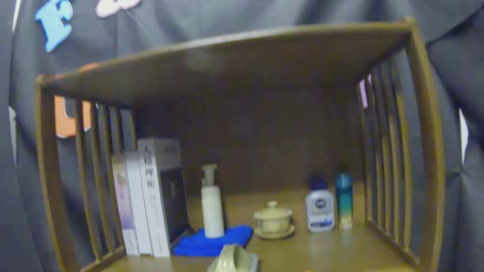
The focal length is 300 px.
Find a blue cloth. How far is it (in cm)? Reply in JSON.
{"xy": [208, 246], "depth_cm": 59.0}
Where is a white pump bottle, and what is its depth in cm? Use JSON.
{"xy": [210, 200], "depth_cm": 66.9}
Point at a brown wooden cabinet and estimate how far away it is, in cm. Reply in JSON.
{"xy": [435, 196], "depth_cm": 30.2}
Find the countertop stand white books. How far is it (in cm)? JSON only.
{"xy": [149, 195], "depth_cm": 58.1}
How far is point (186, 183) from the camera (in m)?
0.732
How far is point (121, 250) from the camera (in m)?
0.593
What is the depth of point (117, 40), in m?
1.145
